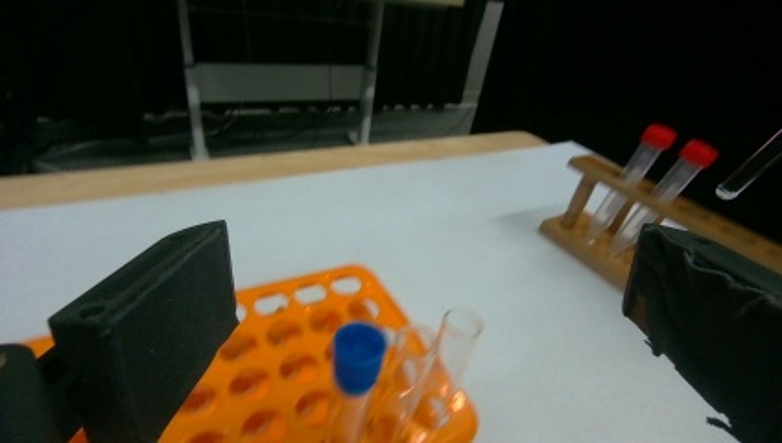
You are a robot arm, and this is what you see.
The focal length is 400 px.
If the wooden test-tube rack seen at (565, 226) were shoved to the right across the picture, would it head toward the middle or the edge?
The edge.
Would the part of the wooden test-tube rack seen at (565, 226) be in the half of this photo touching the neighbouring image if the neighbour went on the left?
No.
